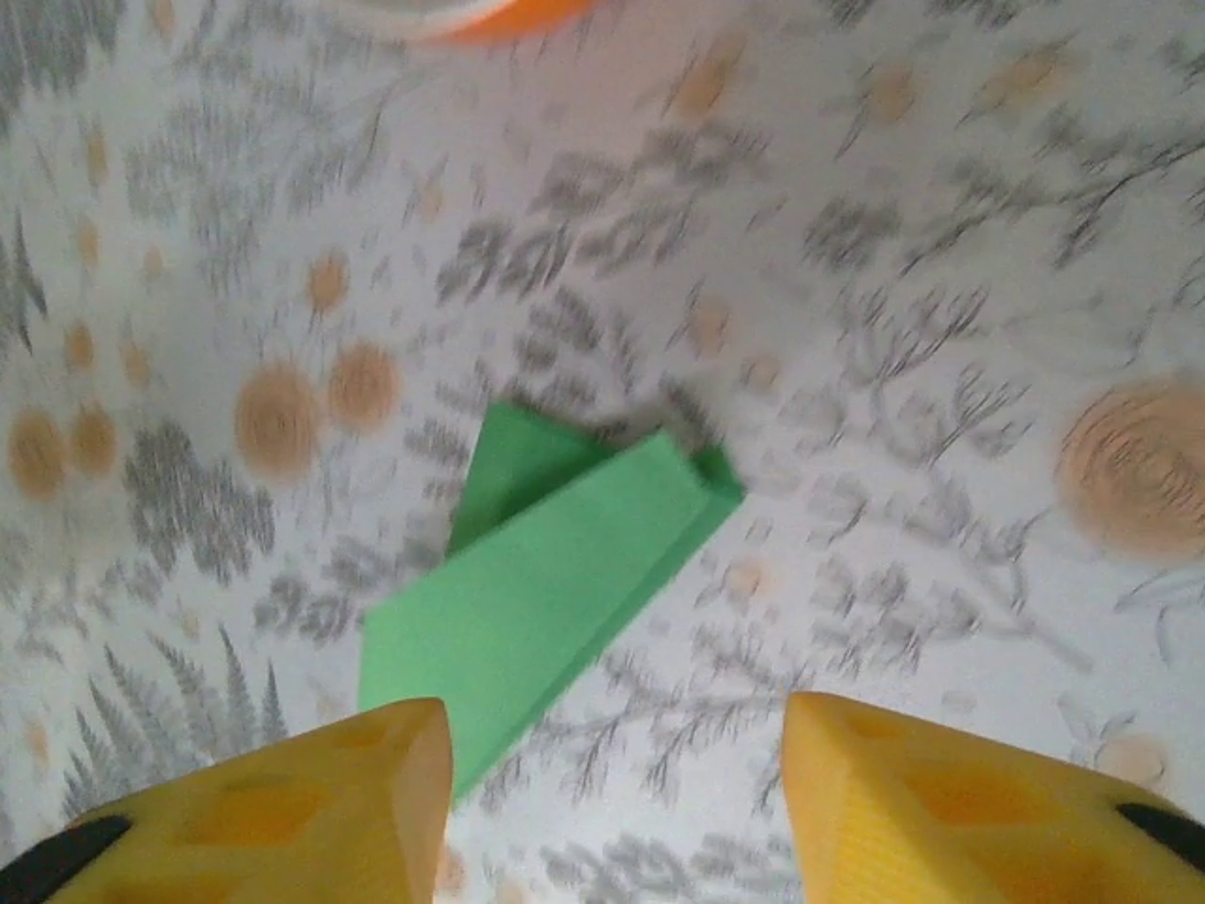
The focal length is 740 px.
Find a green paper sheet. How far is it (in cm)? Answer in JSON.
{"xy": [571, 528], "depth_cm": 19.0}
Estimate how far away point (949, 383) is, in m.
0.173
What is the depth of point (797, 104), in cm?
18.3
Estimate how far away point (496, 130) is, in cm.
21.9
